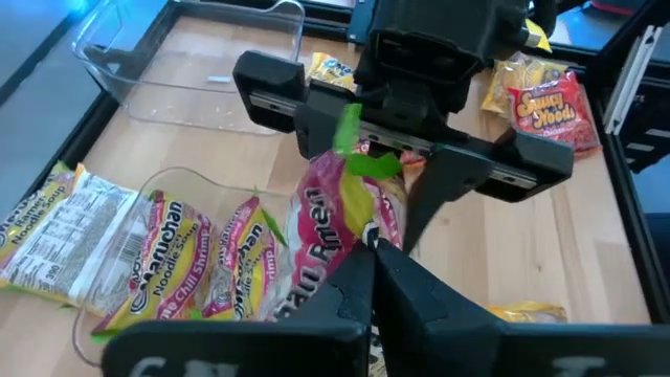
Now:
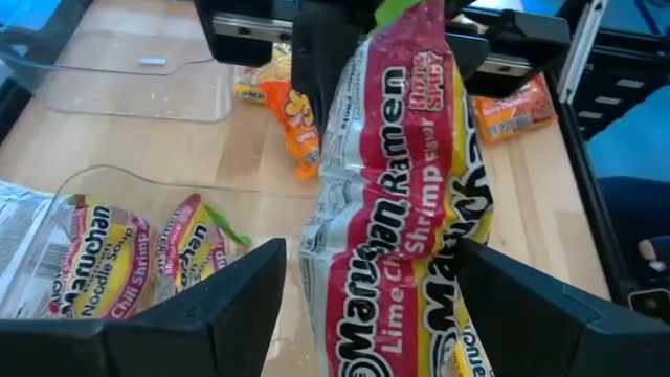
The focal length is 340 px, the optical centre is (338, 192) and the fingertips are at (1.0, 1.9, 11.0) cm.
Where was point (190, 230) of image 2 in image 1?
[248, 229]
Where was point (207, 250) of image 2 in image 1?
[260, 248]
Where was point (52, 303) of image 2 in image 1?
[132, 280]
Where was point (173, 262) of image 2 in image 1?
[232, 255]
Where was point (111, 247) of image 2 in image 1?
[180, 238]
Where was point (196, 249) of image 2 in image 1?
[251, 246]
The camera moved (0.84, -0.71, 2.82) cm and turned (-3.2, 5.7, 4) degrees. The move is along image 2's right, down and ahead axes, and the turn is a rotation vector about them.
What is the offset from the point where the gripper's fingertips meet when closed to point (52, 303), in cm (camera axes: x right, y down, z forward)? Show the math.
Match in image 1: (132, 280)
Lens distortion: small
Corrected for the turn = (132, 280) rotated by (3.2, -5.7, -4) degrees = (93, 281)
Parallax in x = 93 - 52 = 41 px
Pixels from centre = 93 - 338 = -245 px
Depth = (focal length * move right - pixels from centre * move ahead) / parallax = (340 * 0.84 - (-245) * 2.82) / 41 = (285.6 - (-690.9)) / 41 = 976.5 / 41 = 23.8 cm
Right of the camera ~ -20.3 cm
Down from the camera ~ 7.9 cm
Offset = (right, down, depth) - fingertips = (-20.3, 7.9, 23.8) - (1.0, 1.9, 11.0) = (-21.3, 6.0, 12.8) cm
Between the fingers? no
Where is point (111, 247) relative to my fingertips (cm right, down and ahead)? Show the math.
Match in image 1: (180, 238)
Lens distortion: small, but the point shifts too little to triangulate reliably
Depth ~ 25.8 cm
Right of the camera ~ -17.4 cm
Down from the camera ~ 4.3 cm
Offset = (right, down, depth) - fingertips = (-17.4, 4.3, 25.8) - (1.0, 1.9, 11.0) = (-18.4, 2.4, 14.8) cm
Between the fingers? no
